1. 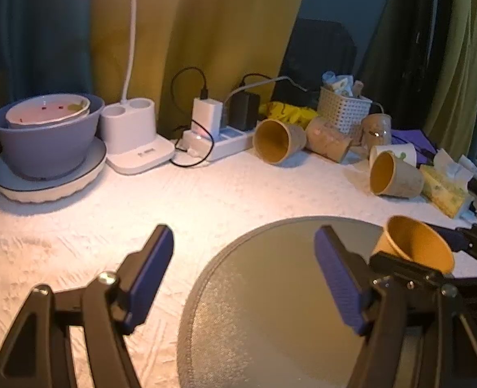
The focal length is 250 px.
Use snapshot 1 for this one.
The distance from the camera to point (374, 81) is 40in.
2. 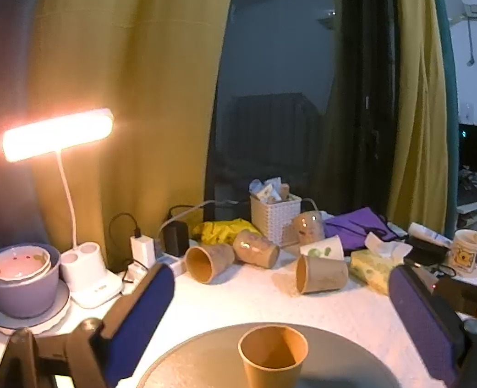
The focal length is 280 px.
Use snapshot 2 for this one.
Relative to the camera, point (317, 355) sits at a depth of 13in.
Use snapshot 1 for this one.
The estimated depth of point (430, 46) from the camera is 28in.
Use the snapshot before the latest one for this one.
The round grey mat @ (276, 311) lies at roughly 7in from the camera.
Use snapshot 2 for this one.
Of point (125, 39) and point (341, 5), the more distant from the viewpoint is point (341, 5).
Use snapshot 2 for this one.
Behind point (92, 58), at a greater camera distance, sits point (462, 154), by 41in.
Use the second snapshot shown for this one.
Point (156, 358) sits 13in from the camera.
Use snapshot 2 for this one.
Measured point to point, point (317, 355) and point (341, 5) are 57in apart.
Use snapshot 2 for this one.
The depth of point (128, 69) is 19in.
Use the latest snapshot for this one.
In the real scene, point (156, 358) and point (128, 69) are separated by 19in, point to point.
